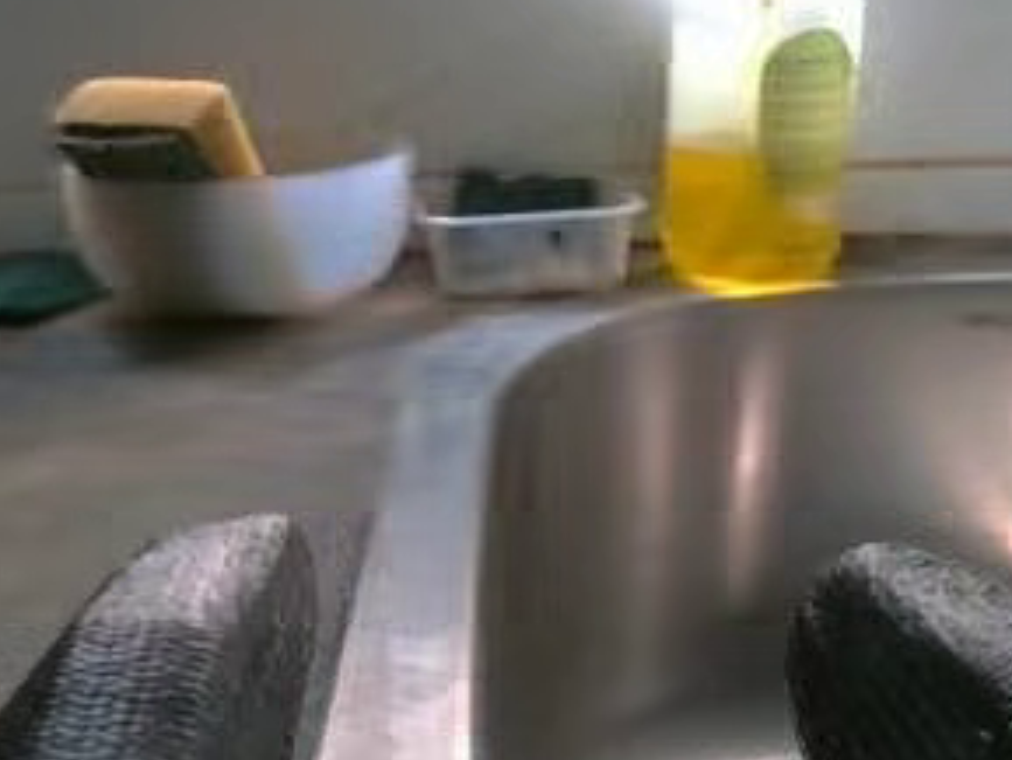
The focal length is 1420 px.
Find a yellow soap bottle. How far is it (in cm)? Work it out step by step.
Location: (765, 33)
Edge pixels: (673, 30), (854, 48)
Size in the image = √((854 - 673)² + (48 - 30)²) = 182 px
Physical size ≈ 6.7 cm
Depth = focal length × physical size / size in the image = 1420 × 6.7 / 182 = 52.3 cm
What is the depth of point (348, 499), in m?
0.360
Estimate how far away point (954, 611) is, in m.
0.084
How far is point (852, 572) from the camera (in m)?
0.096
